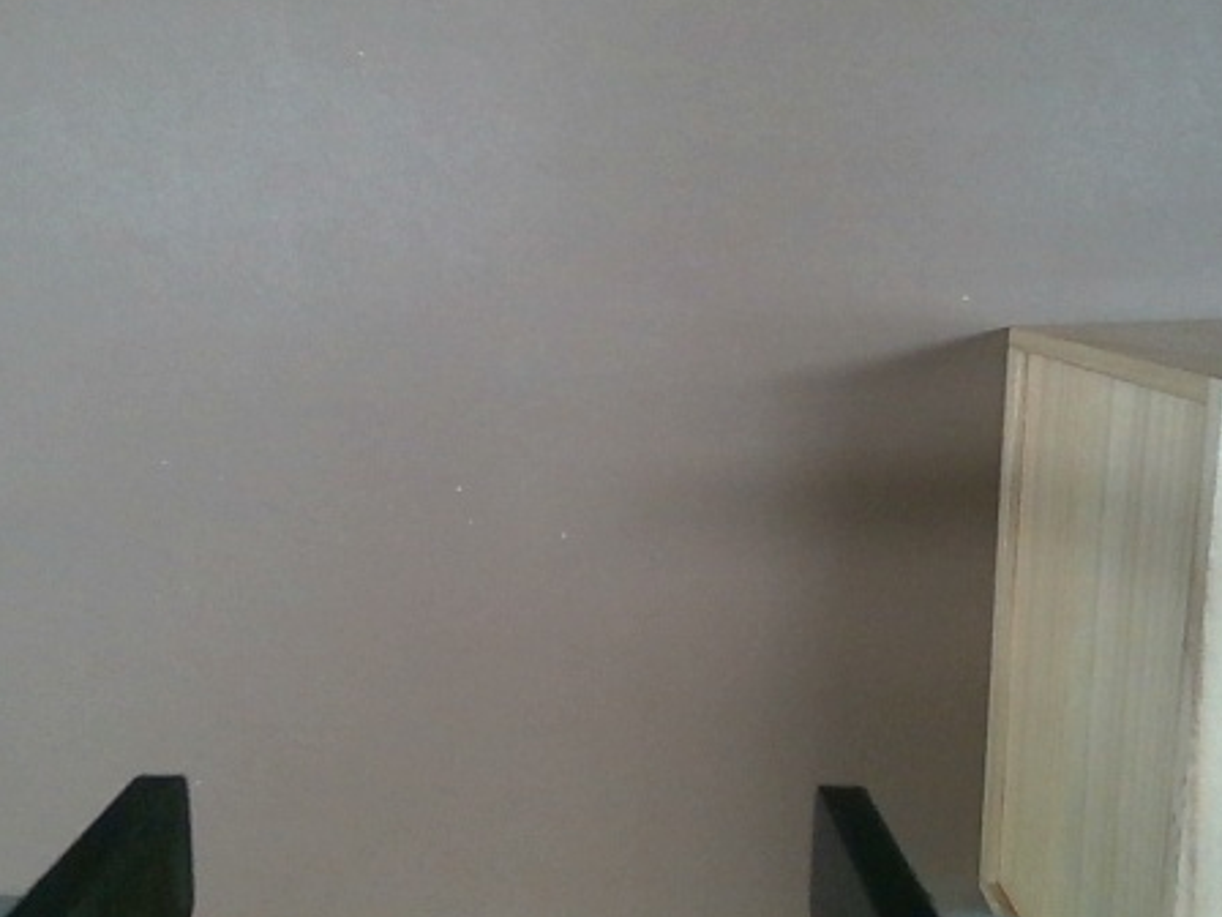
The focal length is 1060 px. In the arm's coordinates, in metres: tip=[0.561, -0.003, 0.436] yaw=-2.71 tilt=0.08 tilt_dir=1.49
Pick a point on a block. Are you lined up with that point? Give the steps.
Block: at (1212, 738)
Going straight down, the gripper lands at: (584, 432)
Error right in the picture ~ 0.246 m
Error up in the picture ~ -0.092 m
Picture right, in the arm's axes = (cos(yaw), sin(yaw)) = (cos(-2.71), sin(-2.71)) = (-0.908, -0.418)
Picture up, in the arm's axes = (-sin(yaw), cos(yaw)) = (0.418, -0.908)
Move = error right * picture right + error up * picture up = 0.246 * (-0.908, -0.418) + (-0.092) * (0.418, -0.908) = (-0.262, -0.019) m
New position = tip + move = (0.561, -0.003) + (-0.262, -0.019) = (0.299, -0.022) m
Distance to move = sqrt((-0.262)**2 + (-0.019)**2) = 0.263 m
Lined up (within 0.02 m)? 0.263 >= 0.02, so no
